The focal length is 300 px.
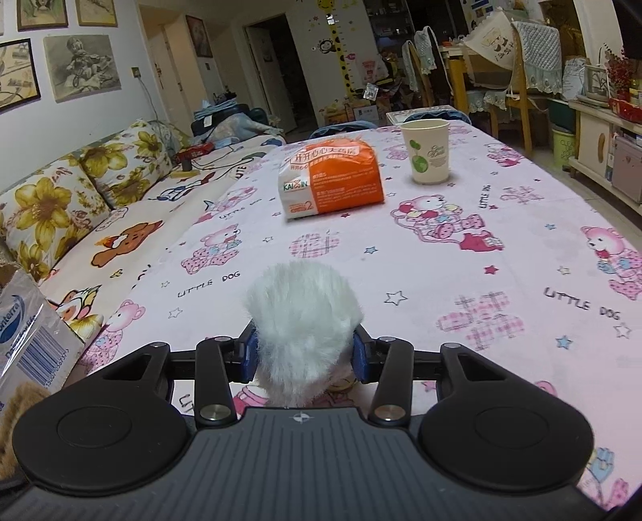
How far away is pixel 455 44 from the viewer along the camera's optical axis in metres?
1.303

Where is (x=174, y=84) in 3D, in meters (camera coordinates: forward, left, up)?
(2.092, 1.139, 1.502)

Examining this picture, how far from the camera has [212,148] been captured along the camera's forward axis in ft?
4.779

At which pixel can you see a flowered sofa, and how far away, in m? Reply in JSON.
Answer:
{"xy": [60, 200], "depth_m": 0.657}

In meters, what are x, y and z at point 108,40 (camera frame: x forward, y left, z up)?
(1.049, 1.111, 1.218)

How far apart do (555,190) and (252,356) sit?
0.321 m

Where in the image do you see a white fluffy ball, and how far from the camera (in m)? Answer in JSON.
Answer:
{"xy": [303, 313], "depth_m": 0.124}

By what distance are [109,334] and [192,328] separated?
89 mm

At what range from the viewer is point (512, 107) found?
1.187m

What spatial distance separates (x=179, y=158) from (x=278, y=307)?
4.930 ft

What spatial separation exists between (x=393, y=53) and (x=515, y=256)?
12.722 feet

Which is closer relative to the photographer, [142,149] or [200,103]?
[142,149]

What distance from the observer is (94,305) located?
0.433 m

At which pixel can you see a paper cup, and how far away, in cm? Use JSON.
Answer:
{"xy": [427, 152], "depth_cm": 27.9}

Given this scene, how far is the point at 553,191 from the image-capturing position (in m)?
0.224

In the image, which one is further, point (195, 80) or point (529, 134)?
point (195, 80)

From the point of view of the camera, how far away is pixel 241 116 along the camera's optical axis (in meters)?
1.430

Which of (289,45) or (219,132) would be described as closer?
(219,132)

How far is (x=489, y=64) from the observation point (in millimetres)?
1078

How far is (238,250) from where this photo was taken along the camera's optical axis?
284 mm
